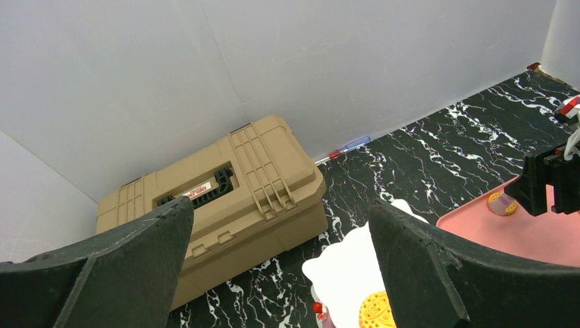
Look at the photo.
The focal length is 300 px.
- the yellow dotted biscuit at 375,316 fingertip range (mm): 205
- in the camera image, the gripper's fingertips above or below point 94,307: above
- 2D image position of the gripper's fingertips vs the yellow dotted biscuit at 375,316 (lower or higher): higher
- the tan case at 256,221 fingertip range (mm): 360
